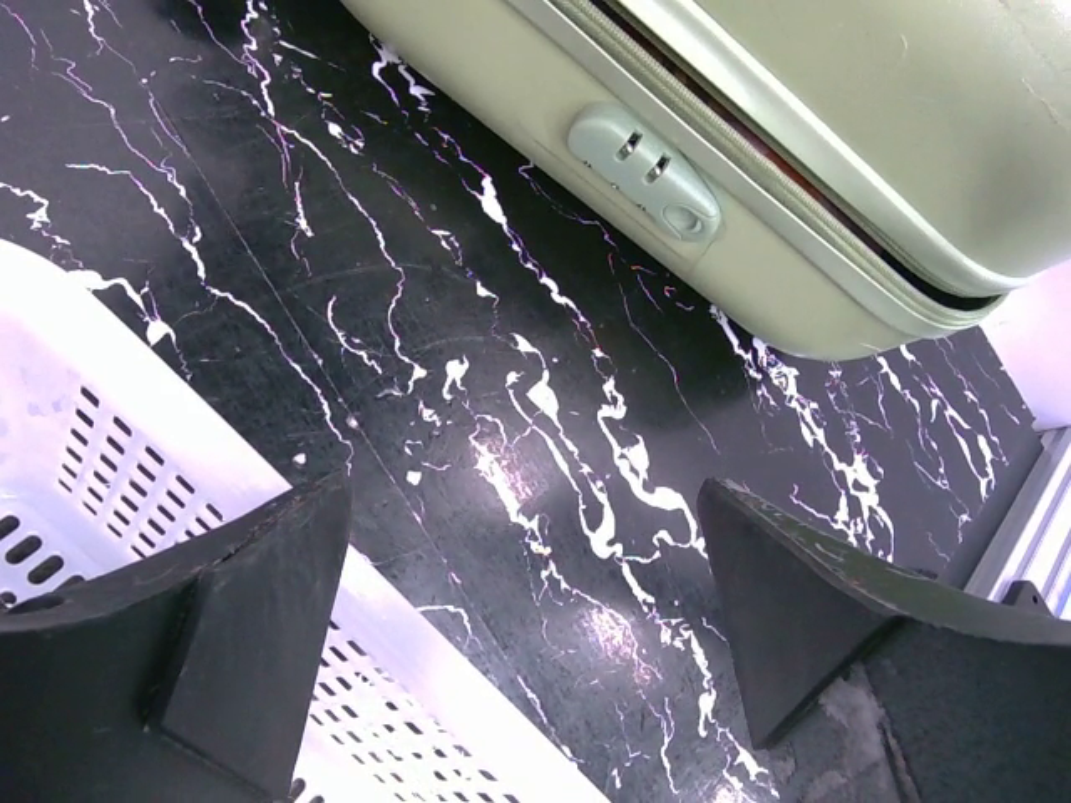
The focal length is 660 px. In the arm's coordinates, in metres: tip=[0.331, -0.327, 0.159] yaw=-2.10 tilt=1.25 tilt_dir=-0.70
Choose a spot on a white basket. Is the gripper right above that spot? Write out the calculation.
White basket: at (414, 701)
Where the gripper would land: (367, 556)
Error right in the picture ~ -0.008 m, ignoring height (the point only appears right of the landing spot because of the viewpoint)
Error up in the picture ~ -0.048 m
Picture right, in the arm's axes = (cos(yaw), sin(yaw)) = (cos(-2.10), sin(-2.10)) = (-0.505, -0.863)
Picture up, in the arm's axes = (-sin(yaw), cos(yaw)) = (0.863, -0.505)
Move = error right * picture right + error up * picture up = -0.008 * (-0.505, -0.863) + (-0.048) * (0.863, -0.505) = (-0.037, 0.031) m
New position = tip + move = (0.331, -0.327) + (-0.037, 0.031) = (0.294, -0.296) m
Length of the move = sqrt((-0.037)**2 + 0.031**2) = 0.048 m
Lined up (within 0.02 m)? 0.048 >= 0.02, so no
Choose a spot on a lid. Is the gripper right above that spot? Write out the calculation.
Lid: at (924, 109)
Where the gripper would land: (367, 556)
Error right in the picture ~ 0.152 m
Error up in the picture ~ 0.160 m
Picture right, in the arm's axes = (cos(yaw), sin(yaw)) = (cos(-2.10), sin(-2.10)) = (-0.505, -0.863)
Picture up, in the arm's axes = (-sin(yaw), cos(yaw)) = (0.863, -0.505)
Move = error right * picture right + error up * picture up = 0.152 * (-0.505, -0.863) + 0.160 * (0.863, -0.505) = (0.061, -0.212) m
New position = tip + move = (0.331, -0.327) + (0.061, -0.212) = (0.392, -0.539) m
Length of the move = sqrt(0.061**2 + (-0.212)**2) = 0.221 m
Lined up (within 0.02 m)? 0.221 >= 0.02, so no
